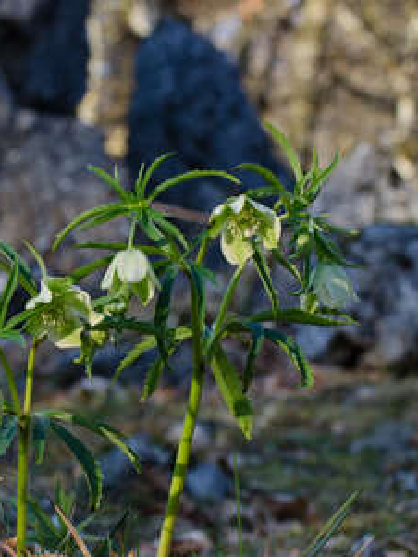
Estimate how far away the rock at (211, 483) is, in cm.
277.8
